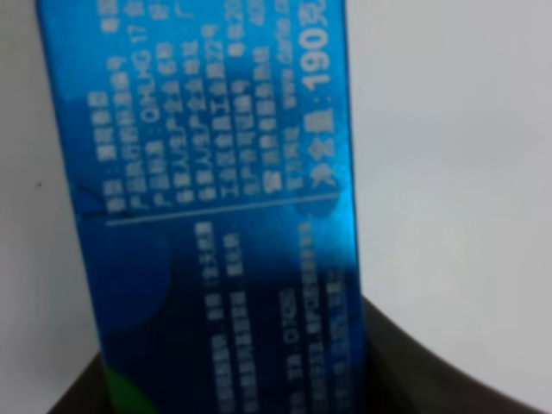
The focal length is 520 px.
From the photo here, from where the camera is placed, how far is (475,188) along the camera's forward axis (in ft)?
0.63

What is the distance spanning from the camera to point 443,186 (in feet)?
0.62

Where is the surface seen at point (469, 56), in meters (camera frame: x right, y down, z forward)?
(0.070, -0.055, 0.188)

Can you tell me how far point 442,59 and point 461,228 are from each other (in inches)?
2.43

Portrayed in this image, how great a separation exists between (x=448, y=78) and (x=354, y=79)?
3.5 centimetres

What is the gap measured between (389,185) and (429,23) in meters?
0.06

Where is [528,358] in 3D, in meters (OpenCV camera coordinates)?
(0.098, 0.057, 0.202)

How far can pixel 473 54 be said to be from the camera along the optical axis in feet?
0.62

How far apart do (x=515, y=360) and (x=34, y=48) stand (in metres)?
0.20

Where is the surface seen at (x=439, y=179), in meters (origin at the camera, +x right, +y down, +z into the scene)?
(0.060, -0.011, 0.190)

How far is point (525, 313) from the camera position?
0.657 feet

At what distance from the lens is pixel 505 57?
7.48 inches

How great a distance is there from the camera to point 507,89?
0.627 ft

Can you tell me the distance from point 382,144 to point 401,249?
0.127 feet

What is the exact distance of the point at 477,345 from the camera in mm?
198

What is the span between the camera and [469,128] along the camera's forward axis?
19.0 centimetres

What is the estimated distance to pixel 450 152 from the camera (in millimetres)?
190
